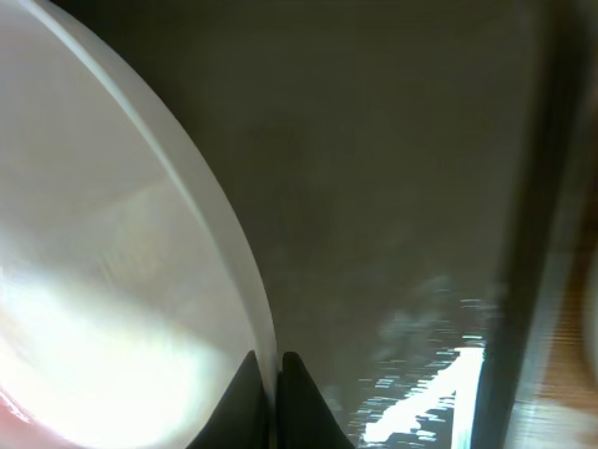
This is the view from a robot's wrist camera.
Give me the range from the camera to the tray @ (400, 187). 6.5 inches
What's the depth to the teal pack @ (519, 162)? I can't spot any teal pack.
